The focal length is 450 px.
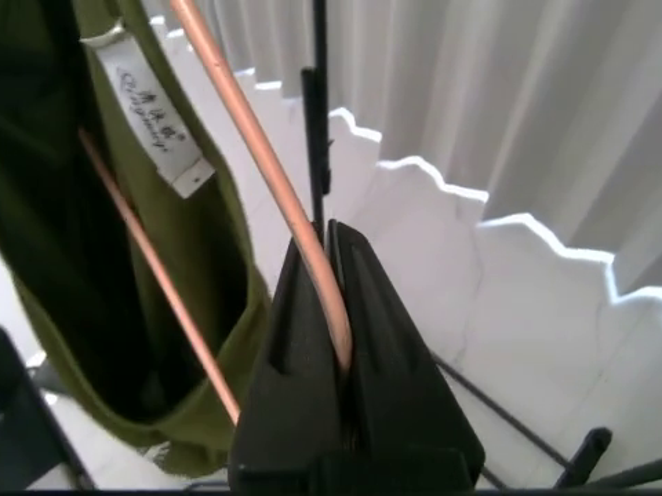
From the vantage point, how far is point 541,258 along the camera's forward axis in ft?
4.578

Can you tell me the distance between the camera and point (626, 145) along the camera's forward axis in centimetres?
108.4

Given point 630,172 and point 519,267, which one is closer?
point 630,172

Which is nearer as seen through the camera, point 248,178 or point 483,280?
point 483,280

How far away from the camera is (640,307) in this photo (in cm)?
128.8

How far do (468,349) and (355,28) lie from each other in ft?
3.489

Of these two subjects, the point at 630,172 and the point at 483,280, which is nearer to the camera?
the point at 630,172

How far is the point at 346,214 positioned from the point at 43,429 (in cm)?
118.1

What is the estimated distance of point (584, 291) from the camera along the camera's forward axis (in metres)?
1.327

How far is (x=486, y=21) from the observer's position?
1.139 metres

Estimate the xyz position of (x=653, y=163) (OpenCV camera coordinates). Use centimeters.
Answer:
(73.0, -19.4, 108.0)

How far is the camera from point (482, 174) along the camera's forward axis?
1456mm

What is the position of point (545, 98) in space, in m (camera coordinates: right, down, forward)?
(0.526, -0.370, 1.150)

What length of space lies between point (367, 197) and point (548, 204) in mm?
548

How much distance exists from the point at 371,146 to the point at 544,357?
0.926 m

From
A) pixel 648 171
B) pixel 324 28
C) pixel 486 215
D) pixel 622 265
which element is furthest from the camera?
pixel 486 215

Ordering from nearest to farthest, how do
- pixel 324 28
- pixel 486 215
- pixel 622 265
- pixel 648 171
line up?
pixel 324 28, pixel 648 171, pixel 622 265, pixel 486 215

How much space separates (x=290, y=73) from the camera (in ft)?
5.877

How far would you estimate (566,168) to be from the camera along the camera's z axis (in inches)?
49.09

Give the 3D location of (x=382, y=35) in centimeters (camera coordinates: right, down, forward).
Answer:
(15.6, -66.2, 139.9)

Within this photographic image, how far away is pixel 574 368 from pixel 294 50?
1401mm

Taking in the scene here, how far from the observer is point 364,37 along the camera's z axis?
1463 mm

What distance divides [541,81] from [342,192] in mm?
683
